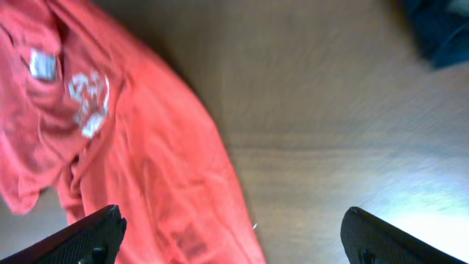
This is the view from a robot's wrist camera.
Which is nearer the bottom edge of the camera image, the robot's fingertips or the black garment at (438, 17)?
the robot's fingertips
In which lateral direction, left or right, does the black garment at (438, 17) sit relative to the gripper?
right
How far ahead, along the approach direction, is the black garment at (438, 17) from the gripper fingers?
0.145 m
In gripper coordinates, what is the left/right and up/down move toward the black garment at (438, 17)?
right by 0.168 m and up by 0.076 m
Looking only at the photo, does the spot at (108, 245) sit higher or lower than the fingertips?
lower
